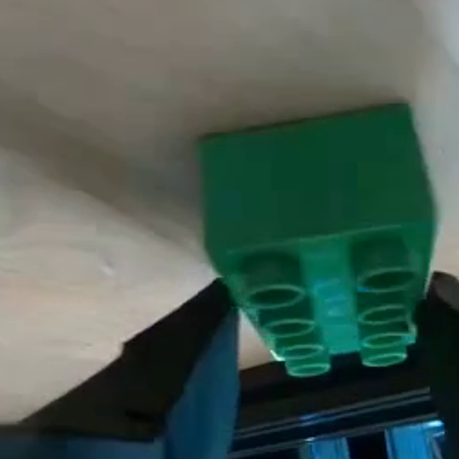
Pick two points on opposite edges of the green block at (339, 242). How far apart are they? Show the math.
Actual span ≈ 3.1 cm
Endpoints: (214, 264), (434, 227)
Span in pixels = sqrt((434 - 214)^2 + (264 - 227)^2) = 223 px
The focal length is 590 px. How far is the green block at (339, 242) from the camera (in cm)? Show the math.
Depth = focal length * actual span / span in pixels = 590 * 3.1 / 223 = 8.2 cm
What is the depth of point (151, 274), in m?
0.131
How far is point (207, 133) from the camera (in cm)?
8.6
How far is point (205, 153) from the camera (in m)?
0.086
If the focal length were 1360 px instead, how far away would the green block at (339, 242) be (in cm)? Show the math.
Depth = focal length * actual span / span in pixels = 1360 * 3.1 / 223 = 18.9 cm
